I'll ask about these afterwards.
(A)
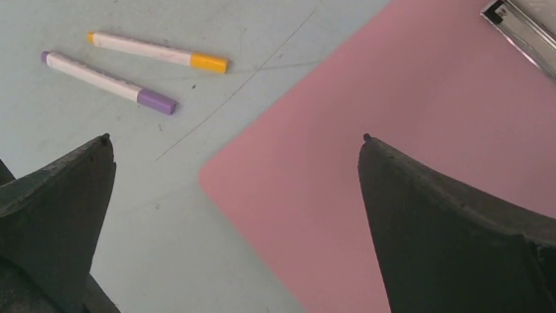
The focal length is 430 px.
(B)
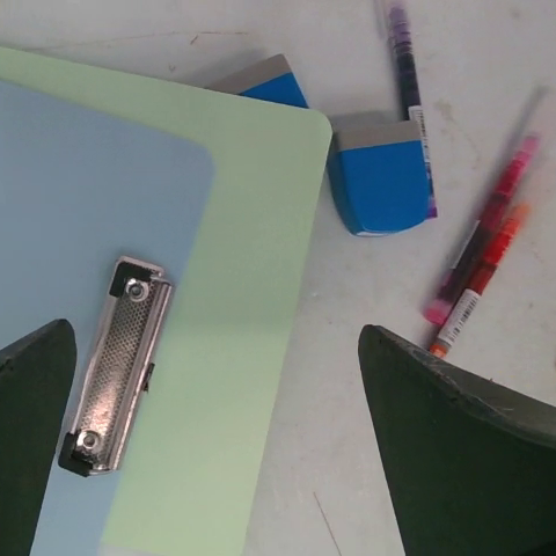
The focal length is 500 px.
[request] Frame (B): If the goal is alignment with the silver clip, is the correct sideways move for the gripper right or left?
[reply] left
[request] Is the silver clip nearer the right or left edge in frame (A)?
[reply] right
